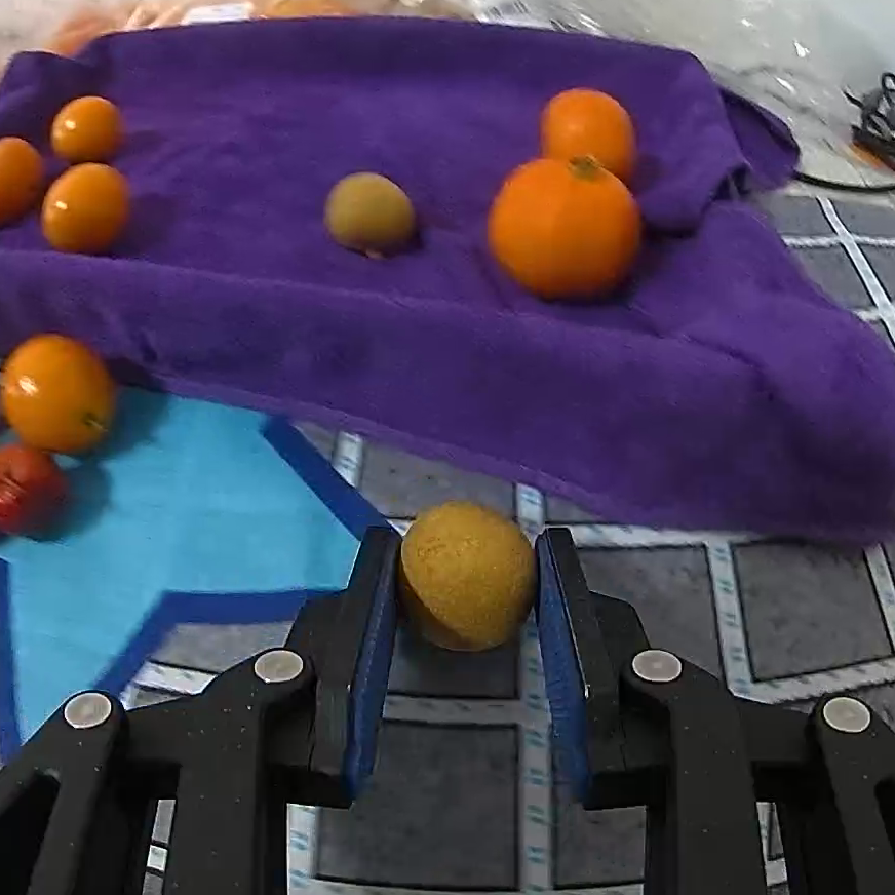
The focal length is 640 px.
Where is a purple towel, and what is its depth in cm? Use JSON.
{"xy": [353, 324], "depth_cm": 13.0}
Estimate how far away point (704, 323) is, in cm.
13.0
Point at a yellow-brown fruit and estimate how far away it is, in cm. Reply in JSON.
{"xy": [466, 588], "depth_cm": 10.6}
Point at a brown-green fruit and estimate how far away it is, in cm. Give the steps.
Location: (368, 211)
Edge pixels: (342, 243), (398, 187)
Size in the image = √((398 − 342)² + (243 − 187)²) = 79 px
True size ≈ 2.4 cm
Distance = focal length × true size ÷ size in the image = 640 × 2.4 ÷ 79 = 19.4 cm
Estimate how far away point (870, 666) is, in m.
0.109
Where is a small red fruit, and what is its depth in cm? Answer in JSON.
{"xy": [20, 489], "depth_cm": 12.1}
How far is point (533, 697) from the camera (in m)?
0.112
